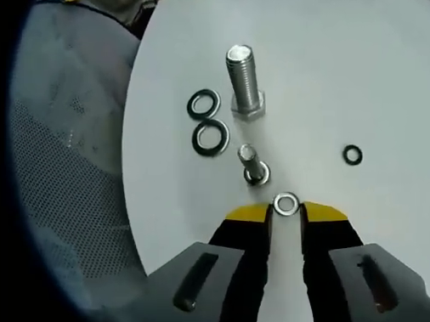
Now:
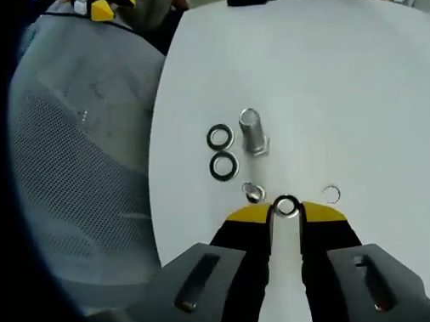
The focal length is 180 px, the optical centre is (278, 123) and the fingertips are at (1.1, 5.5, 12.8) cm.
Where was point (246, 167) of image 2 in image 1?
[239, 134]
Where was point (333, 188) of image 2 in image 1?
[353, 148]
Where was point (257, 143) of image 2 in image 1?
[250, 97]
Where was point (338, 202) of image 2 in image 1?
[361, 164]
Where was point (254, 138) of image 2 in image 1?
[247, 87]
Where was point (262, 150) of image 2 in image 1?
[257, 109]
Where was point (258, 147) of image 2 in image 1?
[252, 105]
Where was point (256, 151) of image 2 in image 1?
[249, 111]
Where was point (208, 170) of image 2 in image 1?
[191, 145]
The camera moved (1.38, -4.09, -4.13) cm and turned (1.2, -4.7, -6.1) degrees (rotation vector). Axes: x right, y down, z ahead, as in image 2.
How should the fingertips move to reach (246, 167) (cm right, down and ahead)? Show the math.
In image 1: (239, 134)
Lens distortion: small
Without the rotation = (239, 134) rotated by (-1.2, 4.7, 6.1) degrees = (253, 134)
Parallax in y = 134 − 167 = -33 px
Pixels from centre = 134 − 123 = 11 px
Depth = (focal length × move down − pixels from centre × move ahead) / parallax = (180 × (-4.09) − 11 × (-4.13)) / (-33) = (-736.2 − (-45.43)) / (-33) = -690.77 / (-33) = 20.9 cm
Right of the camera ≈ -3.8 cm
Down from the camera ≈ 5.3 cm
From the fingertips = (right, down, depth) − fingertips = (-3.8, 5.3, 20.9) − (1.1, 5.5, 12.8) = (-4.9, -0.2, 8.1) cm
Between the fingers? no
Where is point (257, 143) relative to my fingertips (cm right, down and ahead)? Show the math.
In image 1: (250, 97)
Lens distortion: small
Without the rotation = (250, 97) rotated by (-1.2, 4.7, 6.1) degrees = (268, 99)
Parallax in y = 99 − 143 = -44 px
Pixels from centre = 99 − 123 = -24 px
Depth = (focal length × move down − pixels from centre × move ahead) / parallax = (180 × (-4.09) − (-24) × (-4.13)) / (-44) = (-736.2 − 99.12) / (-44) = -835.32 / (-44) = 19.0 cm
Right of the camera = (x − centre x) × depth / focal length = (257 − 278) × 19.0 / 180 = -2.2 cm
Down from the camera = (y − centre y) × depth / focal length = (143 − 123) × 19.0 / 180 = 2.1 cm
From the fingertips = (right, down, depth) − fingertips = (-2.2, 2.1, 19.0) − (1.1, 5.5, 12.8) = (-3.3, -3.4, 6.2) cm
Between the fingers? no
